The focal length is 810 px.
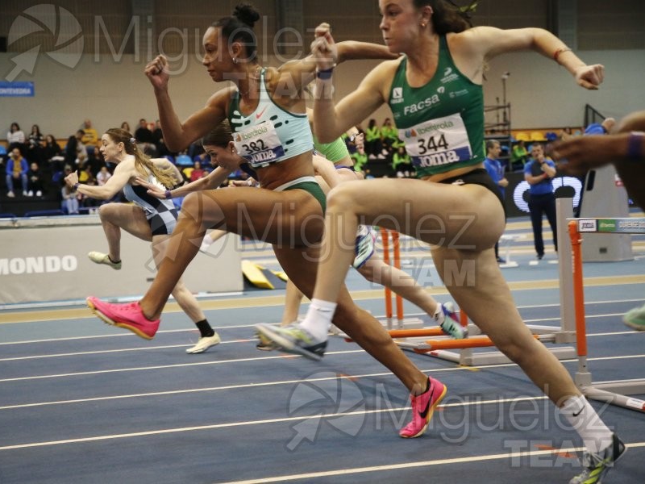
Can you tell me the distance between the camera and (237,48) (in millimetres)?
4032

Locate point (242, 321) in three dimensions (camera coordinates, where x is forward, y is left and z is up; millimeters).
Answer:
(9454, 942, -933)

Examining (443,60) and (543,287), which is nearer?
(443,60)

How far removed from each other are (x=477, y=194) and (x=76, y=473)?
7.95ft

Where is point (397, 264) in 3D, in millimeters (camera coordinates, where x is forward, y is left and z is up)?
(7400, -684, -203)

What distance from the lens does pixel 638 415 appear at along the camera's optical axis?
4.70m

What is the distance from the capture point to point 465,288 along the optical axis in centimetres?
342

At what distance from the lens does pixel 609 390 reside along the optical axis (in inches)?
199

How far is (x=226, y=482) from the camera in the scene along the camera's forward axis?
3805mm

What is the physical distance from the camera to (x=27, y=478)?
13.0 ft

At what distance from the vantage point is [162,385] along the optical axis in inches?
245

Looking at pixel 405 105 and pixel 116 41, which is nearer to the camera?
pixel 405 105

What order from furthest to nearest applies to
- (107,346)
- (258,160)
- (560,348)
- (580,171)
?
(107,346) → (560,348) → (258,160) → (580,171)

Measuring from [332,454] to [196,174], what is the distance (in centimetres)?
1501

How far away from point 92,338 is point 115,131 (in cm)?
242

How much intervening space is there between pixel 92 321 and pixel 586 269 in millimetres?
7685

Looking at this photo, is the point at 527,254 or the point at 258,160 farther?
the point at 527,254

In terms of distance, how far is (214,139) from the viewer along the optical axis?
530 centimetres

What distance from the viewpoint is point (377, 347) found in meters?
4.39

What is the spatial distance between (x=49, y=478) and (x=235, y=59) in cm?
227

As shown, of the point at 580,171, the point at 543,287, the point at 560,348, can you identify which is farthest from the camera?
the point at 543,287

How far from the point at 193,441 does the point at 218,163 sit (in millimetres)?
1858

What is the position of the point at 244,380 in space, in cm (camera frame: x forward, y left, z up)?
(626, 60, -107)
